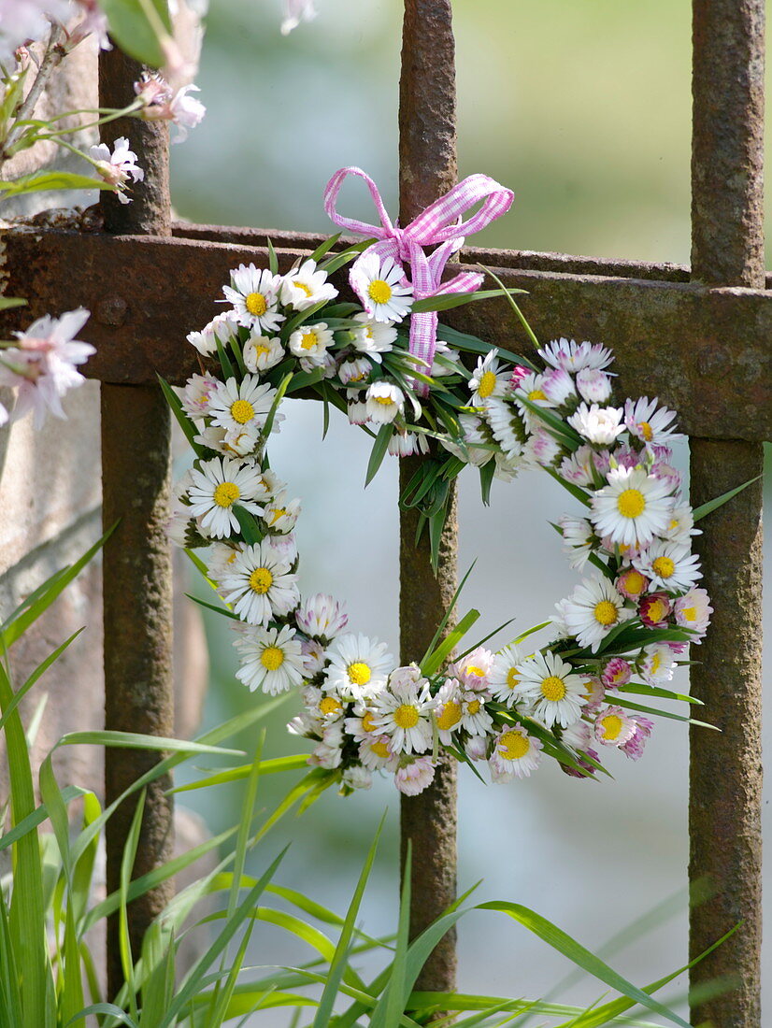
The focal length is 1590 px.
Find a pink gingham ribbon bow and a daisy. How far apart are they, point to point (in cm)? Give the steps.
Pink gingham ribbon bow: pixel (420, 237), depth ≈ 43.2 cm
Daisy: pixel (260, 585), depth ≈ 44.5 cm
Gap across the image ≈ 10.5 cm
Depth gap = 44.5 − 43.2 = 1.3 cm
Straight-line distance = √(gap across the image² + depth gap²) = √(10.5² + 1.3²) = 10.6 cm
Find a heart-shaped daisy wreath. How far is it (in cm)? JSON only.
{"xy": [451, 437], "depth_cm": 43.2}
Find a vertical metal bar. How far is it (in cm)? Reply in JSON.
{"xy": [133, 545], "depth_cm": 47.5}
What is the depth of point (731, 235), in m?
0.421
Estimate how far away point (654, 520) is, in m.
0.414
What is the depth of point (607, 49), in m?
0.622
